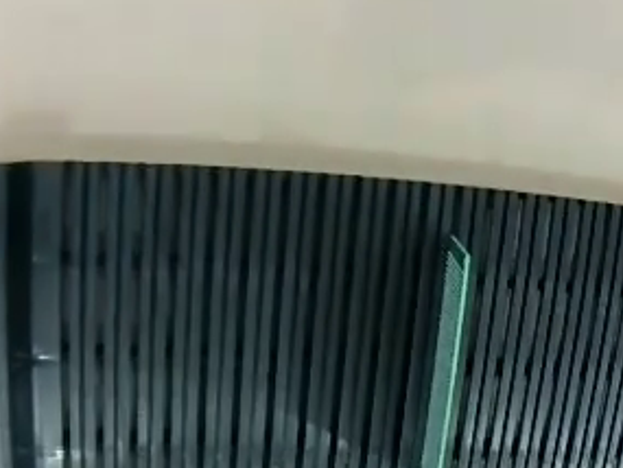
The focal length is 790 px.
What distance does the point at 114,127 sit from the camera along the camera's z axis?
13.86 inches

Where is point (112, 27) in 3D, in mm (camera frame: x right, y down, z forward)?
(-90, -97, 346)

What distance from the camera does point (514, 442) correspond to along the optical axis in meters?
0.380

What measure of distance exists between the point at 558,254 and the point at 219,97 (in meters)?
0.177

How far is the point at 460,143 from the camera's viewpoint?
0.376m

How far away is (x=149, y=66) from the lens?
351 mm

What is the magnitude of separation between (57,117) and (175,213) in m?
0.074

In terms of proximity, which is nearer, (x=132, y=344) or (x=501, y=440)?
(x=132, y=344)

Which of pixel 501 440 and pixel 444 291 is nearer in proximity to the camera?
pixel 444 291

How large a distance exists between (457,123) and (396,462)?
0.168 m

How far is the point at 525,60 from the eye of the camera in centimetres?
37.5

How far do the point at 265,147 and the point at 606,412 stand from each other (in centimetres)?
21.8

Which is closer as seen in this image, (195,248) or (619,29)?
(195,248)

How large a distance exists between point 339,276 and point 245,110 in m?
0.088

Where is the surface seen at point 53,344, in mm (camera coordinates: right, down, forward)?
(-115, 47, 334)

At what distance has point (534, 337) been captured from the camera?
372 millimetres

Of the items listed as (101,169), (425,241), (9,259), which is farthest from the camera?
(425,241)

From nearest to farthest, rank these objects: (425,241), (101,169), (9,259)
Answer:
(9,259), (101,169), (425,241)

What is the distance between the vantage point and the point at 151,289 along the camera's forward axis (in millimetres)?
341

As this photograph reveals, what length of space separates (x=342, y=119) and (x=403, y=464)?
169mm

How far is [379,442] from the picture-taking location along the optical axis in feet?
1.203

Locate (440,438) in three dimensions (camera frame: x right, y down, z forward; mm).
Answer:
(54, 84, 316)

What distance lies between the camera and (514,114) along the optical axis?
378 mm
